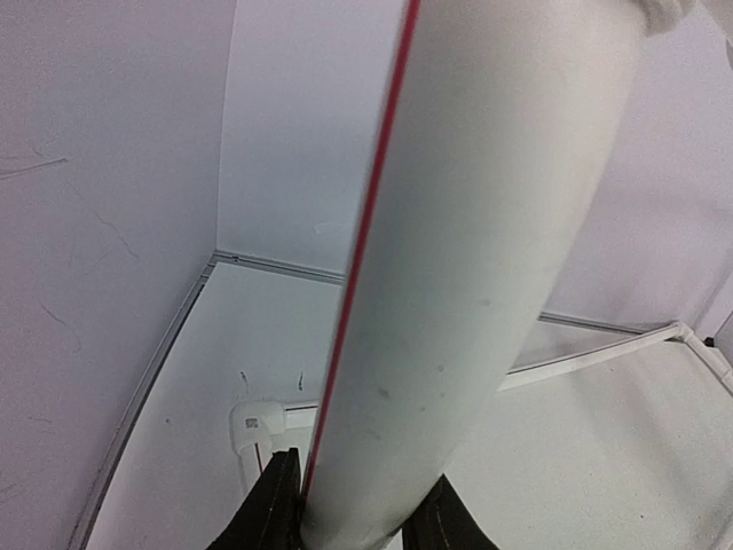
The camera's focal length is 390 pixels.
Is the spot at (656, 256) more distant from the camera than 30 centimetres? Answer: yes
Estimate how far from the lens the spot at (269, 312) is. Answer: It's about 49.1 centimetres away.
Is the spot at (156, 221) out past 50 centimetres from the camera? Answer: no
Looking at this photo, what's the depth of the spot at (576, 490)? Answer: Around 34.1 centimetres.
